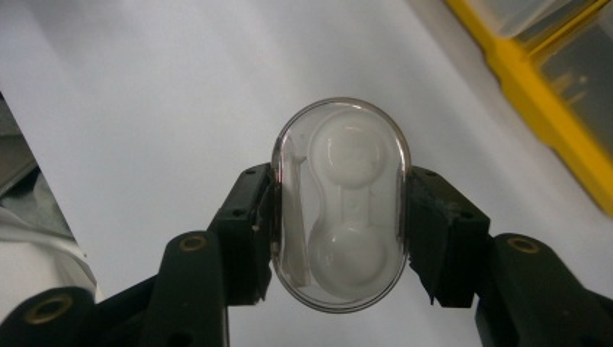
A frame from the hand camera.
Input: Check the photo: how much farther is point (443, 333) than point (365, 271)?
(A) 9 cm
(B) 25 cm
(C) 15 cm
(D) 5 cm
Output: (C) 15 cm
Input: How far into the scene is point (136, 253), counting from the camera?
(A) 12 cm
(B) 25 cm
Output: (B) 25 cm
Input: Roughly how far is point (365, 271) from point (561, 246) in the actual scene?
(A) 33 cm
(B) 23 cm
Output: (B) 23 cm
